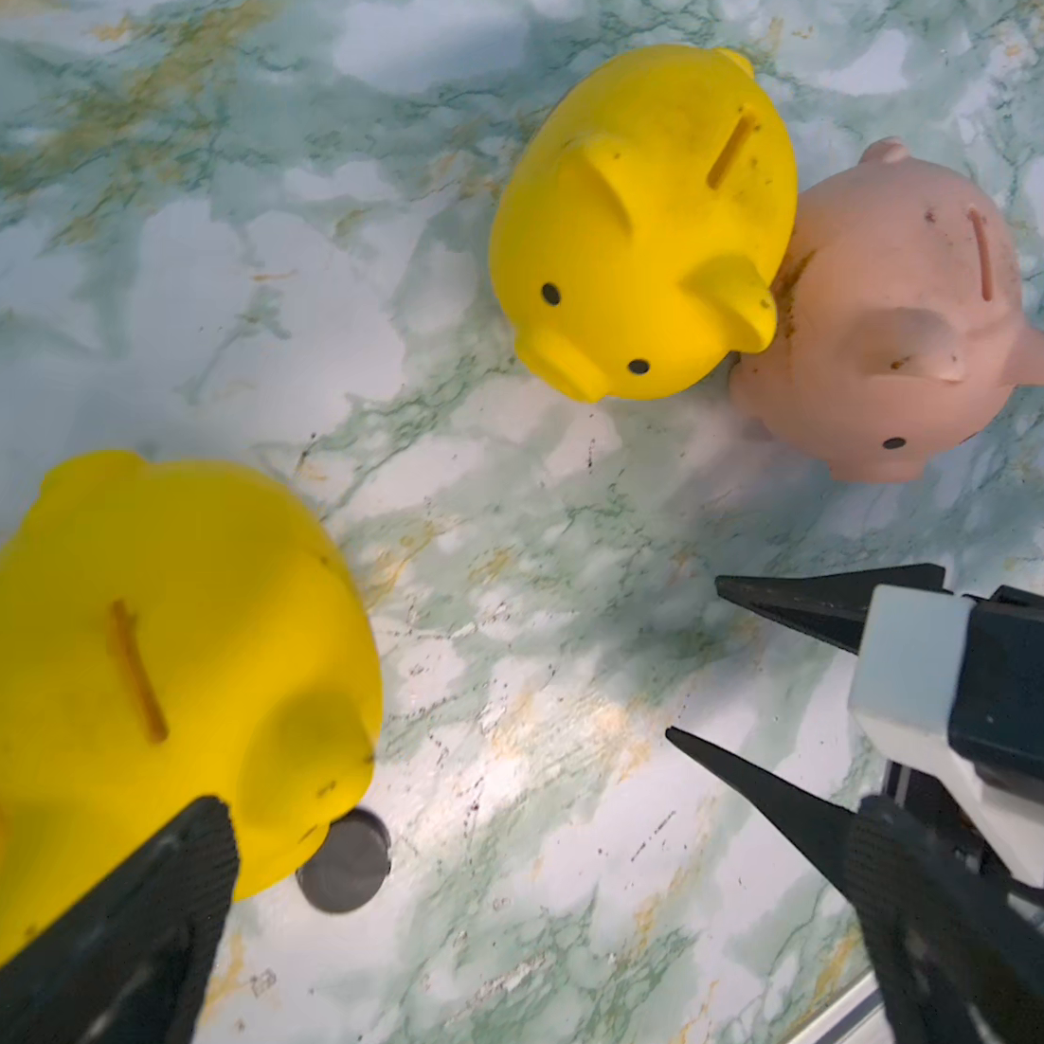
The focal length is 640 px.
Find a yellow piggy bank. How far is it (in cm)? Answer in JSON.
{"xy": [647, 205], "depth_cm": 18.1}
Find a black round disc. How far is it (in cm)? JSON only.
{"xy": [344, 872], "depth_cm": 24.5}
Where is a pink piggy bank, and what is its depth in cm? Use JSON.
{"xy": [907, 347], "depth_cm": 21.0}
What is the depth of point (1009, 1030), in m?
0.063
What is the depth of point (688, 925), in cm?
29.4
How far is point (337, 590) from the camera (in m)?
0.183
